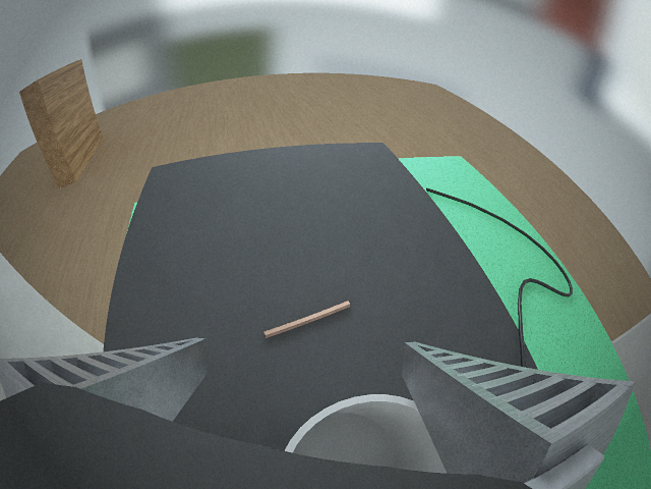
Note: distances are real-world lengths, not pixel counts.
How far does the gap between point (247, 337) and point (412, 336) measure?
0.422ft

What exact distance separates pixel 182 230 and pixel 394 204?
0.787ft

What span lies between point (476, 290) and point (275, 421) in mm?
214

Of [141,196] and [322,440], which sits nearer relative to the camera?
[322,440]

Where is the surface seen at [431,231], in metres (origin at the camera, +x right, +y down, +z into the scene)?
(0.119, -0.014, 0.272)

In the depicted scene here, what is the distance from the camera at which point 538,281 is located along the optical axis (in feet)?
0.759

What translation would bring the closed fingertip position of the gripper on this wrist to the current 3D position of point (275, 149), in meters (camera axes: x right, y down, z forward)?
(-0.065, -0.190, 0.258)

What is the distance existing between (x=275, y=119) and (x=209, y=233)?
2.365 meters

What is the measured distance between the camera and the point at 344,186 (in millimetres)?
309

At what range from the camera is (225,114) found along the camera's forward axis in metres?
2.319

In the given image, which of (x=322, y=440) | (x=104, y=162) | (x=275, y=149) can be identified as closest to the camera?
(x=322, y=440)

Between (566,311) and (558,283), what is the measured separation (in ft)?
0.141

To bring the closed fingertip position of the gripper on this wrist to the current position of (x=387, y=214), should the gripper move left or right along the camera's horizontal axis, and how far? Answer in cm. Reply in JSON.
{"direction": "right", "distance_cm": 7.9}

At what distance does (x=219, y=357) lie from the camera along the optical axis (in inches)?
6.50

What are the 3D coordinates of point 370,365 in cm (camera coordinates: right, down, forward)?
(3.3, 8.9, 17.3)

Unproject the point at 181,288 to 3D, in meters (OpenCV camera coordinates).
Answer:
(-0.125, 0.038, 0.197)

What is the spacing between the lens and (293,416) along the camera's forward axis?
14.4cm

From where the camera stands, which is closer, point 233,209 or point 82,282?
point 233,209

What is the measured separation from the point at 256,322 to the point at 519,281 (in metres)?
0.282

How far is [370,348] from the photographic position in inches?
7.14

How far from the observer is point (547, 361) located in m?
0.172

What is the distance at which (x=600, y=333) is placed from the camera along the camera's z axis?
0.615 feet

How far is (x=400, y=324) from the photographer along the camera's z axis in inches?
7.73

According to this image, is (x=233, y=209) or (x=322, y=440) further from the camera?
(x=233, y=209)

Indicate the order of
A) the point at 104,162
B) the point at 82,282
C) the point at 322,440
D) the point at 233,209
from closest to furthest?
the point at 322,440
the point at 233,209
the point at 82,282
the point at 104,162

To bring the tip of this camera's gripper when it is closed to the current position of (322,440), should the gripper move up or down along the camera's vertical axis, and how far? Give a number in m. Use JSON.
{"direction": "down", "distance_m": 0.076}

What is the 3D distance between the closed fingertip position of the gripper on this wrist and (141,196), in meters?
0.307
